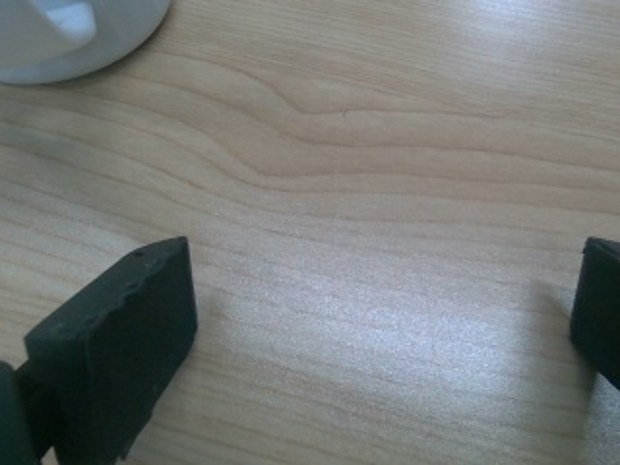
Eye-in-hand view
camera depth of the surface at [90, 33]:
12 centimeters
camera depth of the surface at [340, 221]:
11 centimeters
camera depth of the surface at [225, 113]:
13 centimeters
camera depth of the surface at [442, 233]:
11 centimeters
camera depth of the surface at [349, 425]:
9 centimeters
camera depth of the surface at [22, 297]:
11 centimeters
